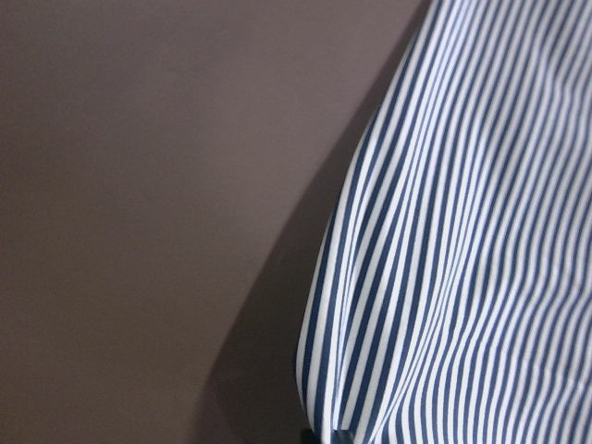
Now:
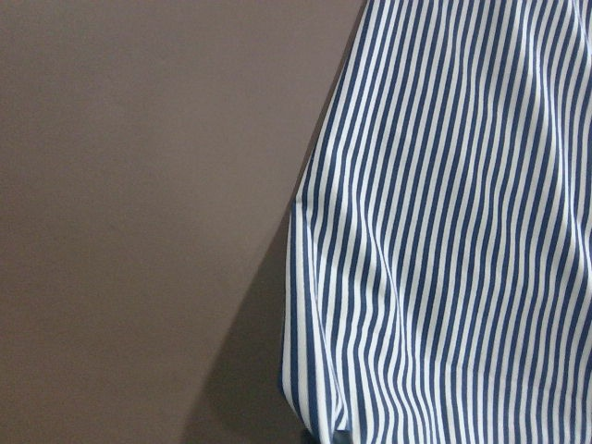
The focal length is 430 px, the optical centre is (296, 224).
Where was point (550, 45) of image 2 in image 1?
out of view
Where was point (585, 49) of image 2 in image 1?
out of view
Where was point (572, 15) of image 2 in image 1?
out of view
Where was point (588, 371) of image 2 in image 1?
out of view
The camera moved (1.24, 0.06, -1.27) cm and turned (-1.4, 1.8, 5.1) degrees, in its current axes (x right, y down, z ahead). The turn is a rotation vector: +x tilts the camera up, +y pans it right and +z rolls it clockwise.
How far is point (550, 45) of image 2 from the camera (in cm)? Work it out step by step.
Same point in image 1: out of view, so can't triangulate
Depth ≈ 29.1 cm
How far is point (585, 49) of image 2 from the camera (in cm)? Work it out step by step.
Same point in image 1: out of view, so can't triangulate
Depth ≈ 29.6 cm
